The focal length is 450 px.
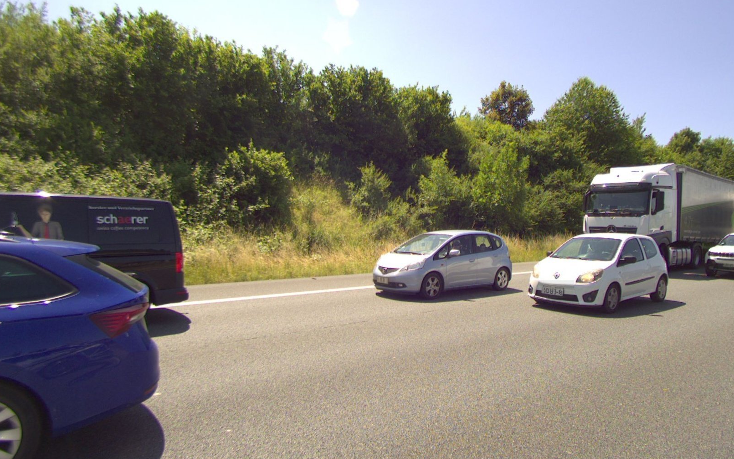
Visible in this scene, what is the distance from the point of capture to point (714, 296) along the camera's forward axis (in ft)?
33.4

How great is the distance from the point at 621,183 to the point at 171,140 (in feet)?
62.5

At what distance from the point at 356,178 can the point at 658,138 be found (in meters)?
44.6

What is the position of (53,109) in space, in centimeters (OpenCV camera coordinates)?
(-1259, -465, 1891)

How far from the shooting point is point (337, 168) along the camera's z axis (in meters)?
28.0

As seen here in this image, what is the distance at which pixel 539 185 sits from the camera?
31723mm

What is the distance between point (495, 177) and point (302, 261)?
14.9 meters

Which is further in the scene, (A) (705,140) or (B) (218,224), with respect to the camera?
(A) (705,140)

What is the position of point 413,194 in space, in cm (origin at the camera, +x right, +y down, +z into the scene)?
(246, -175, 2362)

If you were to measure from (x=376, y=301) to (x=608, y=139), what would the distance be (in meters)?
38.8

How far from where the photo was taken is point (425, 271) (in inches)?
381

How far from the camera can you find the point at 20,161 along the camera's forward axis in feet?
55.2

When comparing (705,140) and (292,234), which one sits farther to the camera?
(705,140)

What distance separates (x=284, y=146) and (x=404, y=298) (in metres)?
18.2

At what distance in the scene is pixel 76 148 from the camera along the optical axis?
18157 millimetres

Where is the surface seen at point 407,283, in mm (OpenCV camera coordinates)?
(873, 1113, 9645)

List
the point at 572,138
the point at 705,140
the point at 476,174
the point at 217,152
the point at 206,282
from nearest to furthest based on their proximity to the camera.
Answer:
the point at 206,282, the point at 217,152, the point at 476,174, the point at 572,138, the point at 705,140

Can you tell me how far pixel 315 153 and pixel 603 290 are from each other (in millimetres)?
21029

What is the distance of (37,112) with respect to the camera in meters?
18.3

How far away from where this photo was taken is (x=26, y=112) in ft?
60.7

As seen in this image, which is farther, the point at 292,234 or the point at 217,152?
the point at 217,152

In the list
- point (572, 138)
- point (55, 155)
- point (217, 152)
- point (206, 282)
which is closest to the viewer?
point (206, 282)

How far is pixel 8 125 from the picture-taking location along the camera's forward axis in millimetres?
17702
